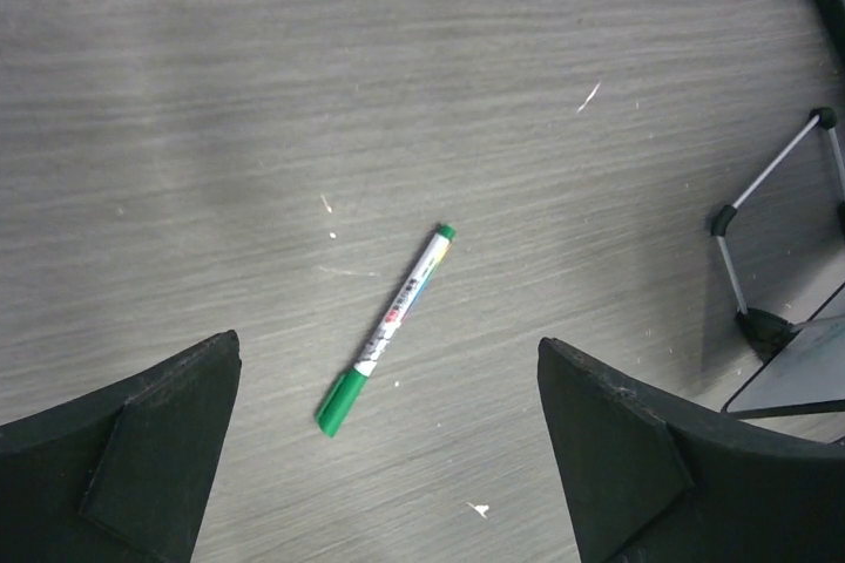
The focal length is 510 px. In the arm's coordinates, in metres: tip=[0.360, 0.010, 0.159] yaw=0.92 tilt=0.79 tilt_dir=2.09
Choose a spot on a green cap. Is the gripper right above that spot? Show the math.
Green cap: pixel (352, 380)
Where the gripper would land: (296, 279)
Error right in the picture ≈ 0.032 m
Error up in the picture ≈ -0.061 m
Picture right, in the arm's axes = (cos(yaw), sin(yaw)) = (cos(0.92), sin(0.92)) = (0.606, 0.796)
Picture up, in the arm's axes = (-sin(yaw), cos(yaw)) = (-0.796, 0.606)
Move = error right × picture right + error up × picture up = 0.032 × (0.606, 0.796) + (-0.061) × (-0.796, 0.606) = (0.068, -0.011) m
Goal = tip + move = (0.360, 0.010) + (0.068, -0.011) = (0.428, -0.001) m
Distance to move = √(0.068² + (-0.011)²) = 0.069 m
Lined up (within 0.02 m)? 0.069 ≥ 0.02, so no
